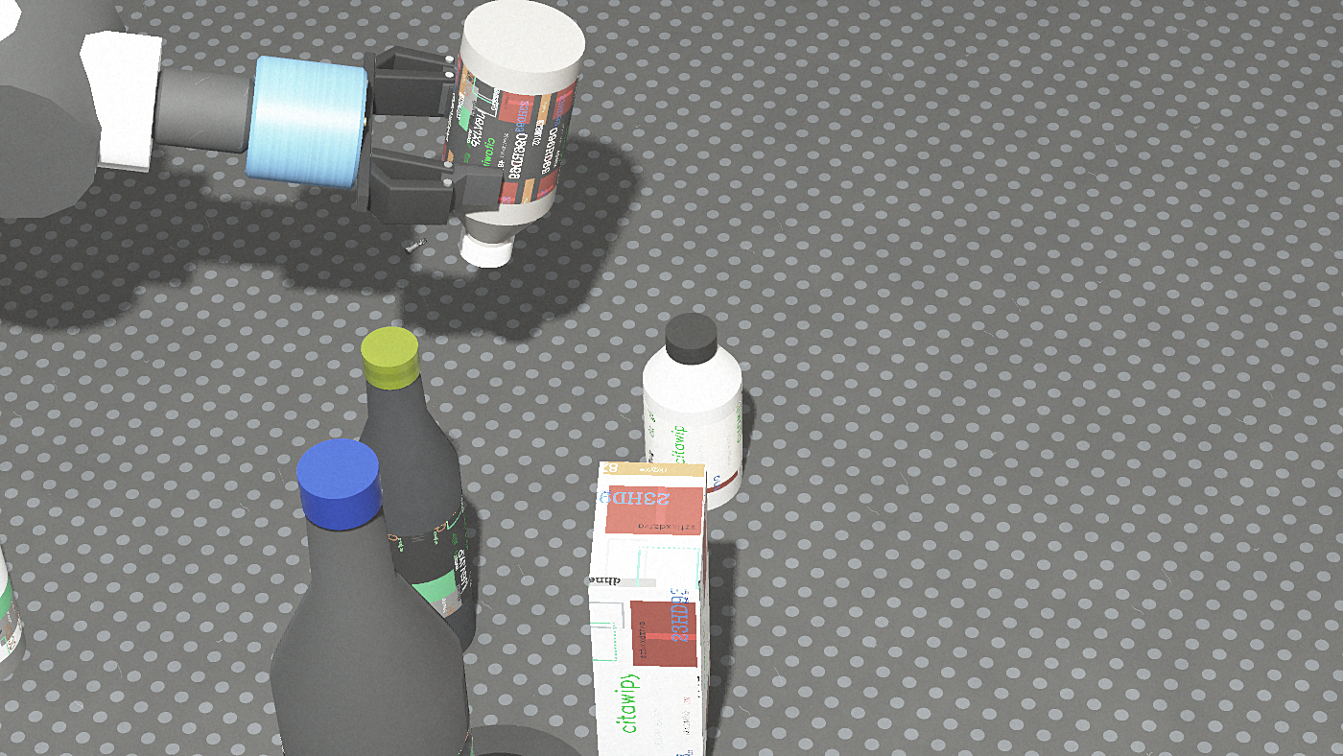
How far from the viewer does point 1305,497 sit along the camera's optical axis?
1810mm

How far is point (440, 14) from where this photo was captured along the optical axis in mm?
2146

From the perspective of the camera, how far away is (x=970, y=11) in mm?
2137

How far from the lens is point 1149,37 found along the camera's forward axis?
6.929 ft

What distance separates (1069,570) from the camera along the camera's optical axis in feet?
5.82

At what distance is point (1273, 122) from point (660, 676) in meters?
0.69

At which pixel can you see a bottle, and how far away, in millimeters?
(512, 116), 1610 millimeters

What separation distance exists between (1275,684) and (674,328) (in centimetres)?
39.6

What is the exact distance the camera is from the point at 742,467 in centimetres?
182.3

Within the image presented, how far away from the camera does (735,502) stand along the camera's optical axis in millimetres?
1816

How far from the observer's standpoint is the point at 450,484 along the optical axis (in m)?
1.64

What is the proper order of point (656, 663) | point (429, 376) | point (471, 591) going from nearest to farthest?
point (656, 663) < point (471, 591) < point (429, 376)

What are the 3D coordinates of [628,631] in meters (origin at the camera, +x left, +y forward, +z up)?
(0.022, 1.571, -0.132)

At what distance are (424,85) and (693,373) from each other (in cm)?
22.8

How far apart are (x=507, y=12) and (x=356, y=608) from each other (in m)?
0.56

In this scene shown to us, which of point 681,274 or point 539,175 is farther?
point 681,274

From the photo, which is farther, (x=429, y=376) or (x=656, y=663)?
(x=429, y=376)

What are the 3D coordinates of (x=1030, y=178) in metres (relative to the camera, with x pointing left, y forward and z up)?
(-0.239, 2.012, 0.132)
